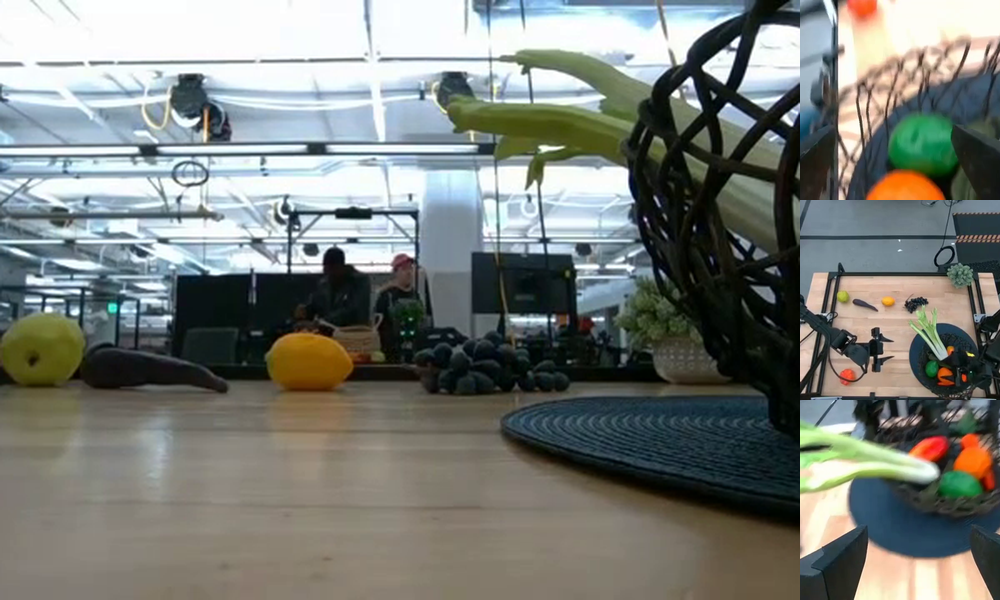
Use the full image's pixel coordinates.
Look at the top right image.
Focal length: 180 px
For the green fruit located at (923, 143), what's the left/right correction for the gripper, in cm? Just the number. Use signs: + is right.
3

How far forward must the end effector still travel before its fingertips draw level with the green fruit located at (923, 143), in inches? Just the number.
2

